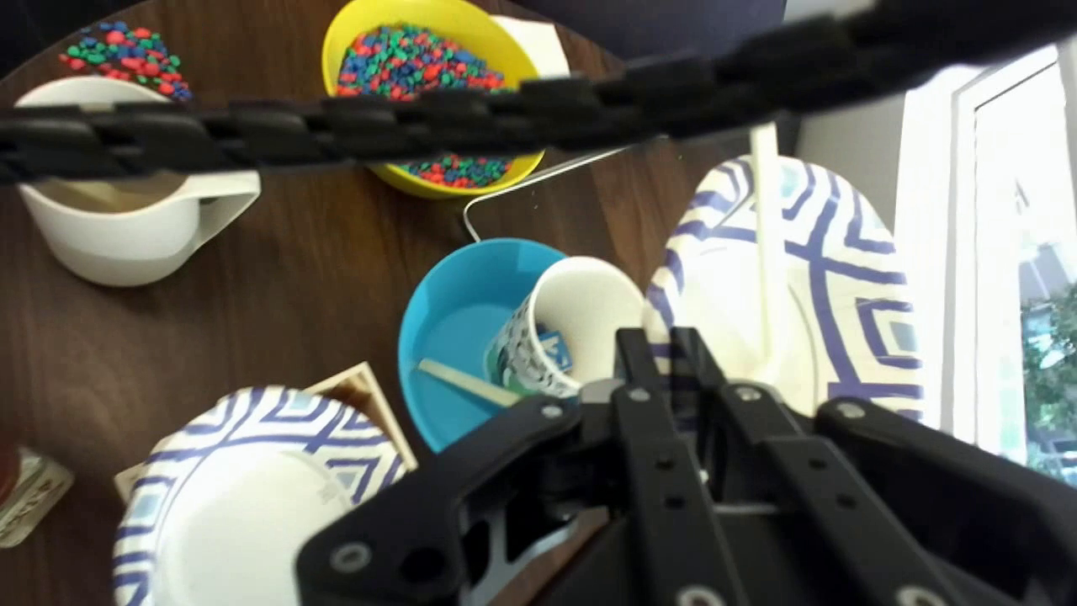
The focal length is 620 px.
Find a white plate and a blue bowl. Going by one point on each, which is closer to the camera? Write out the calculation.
White plate: at (851, 339), depth ≈ 21.0 cm
Blue bowl: at (476, 284), depth ≈ 45.2 cm
Depths: 21.0 < 45.2
Closer to the camera: white plate
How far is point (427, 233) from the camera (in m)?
0.483
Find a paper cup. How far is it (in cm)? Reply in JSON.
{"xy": [581, 304], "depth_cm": 43.5}
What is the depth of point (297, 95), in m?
0.475
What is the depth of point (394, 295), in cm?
45.4
